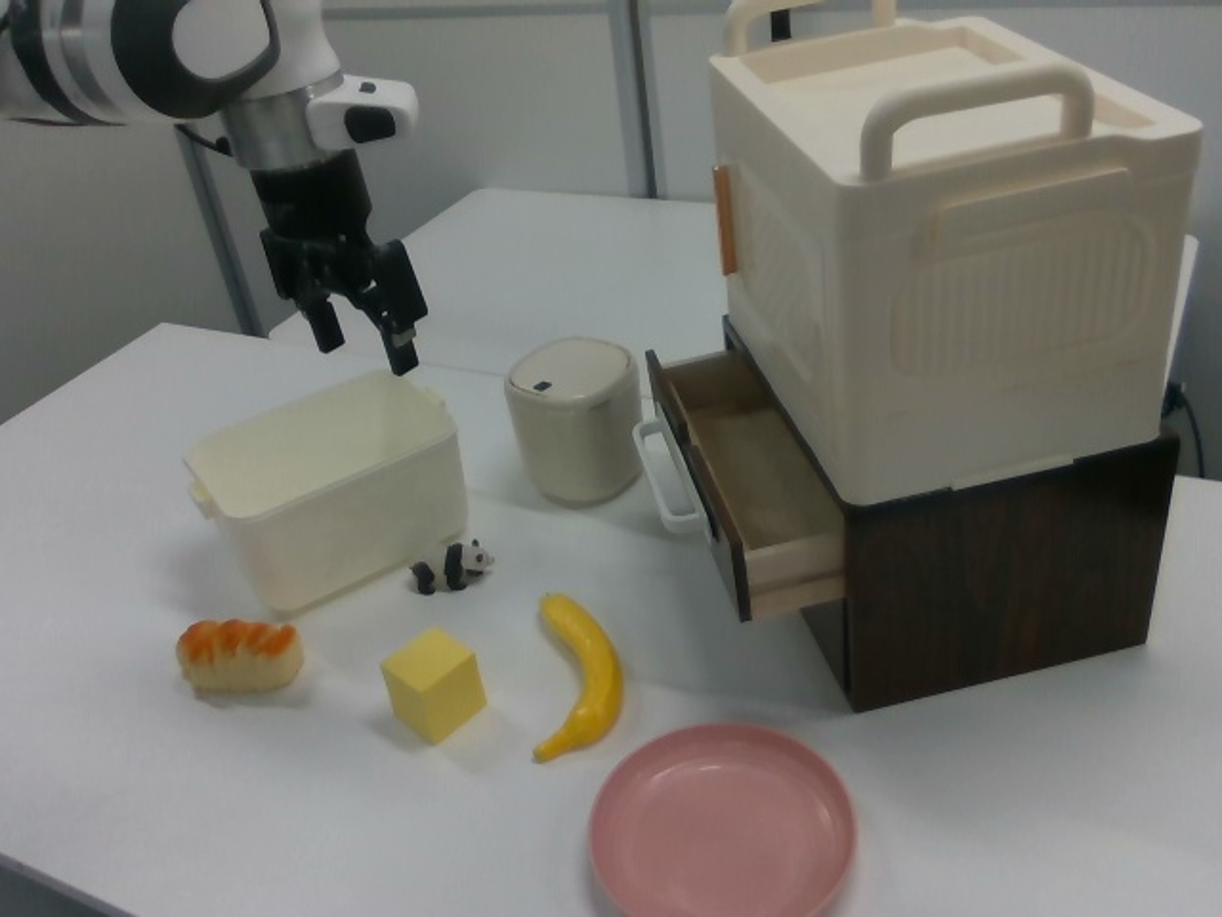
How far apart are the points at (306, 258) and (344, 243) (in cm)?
4.5
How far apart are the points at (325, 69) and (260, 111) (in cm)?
5.2
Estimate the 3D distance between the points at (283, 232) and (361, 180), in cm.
6.6
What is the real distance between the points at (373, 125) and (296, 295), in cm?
18.5
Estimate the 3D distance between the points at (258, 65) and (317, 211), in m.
0.11
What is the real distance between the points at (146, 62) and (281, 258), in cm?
24.6
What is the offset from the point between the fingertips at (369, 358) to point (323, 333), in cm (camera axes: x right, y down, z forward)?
-4.0, -2.1, 1.5
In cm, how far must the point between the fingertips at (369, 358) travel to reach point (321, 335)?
4.7
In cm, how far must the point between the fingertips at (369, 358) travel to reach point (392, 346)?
5.6
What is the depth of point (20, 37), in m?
0.69
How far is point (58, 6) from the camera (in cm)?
67.2
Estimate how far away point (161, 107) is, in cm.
68.0
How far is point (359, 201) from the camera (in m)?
0.82
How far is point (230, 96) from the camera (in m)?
0.71
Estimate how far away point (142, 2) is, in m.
0.65
